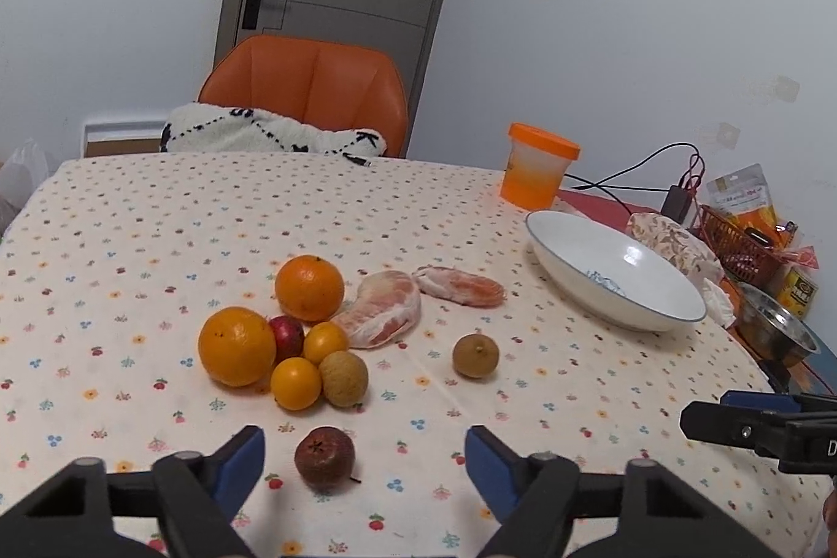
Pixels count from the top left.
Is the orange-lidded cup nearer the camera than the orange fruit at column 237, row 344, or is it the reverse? The orange fruit.
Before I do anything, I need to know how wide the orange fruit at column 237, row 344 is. About 3.7 centimeters.
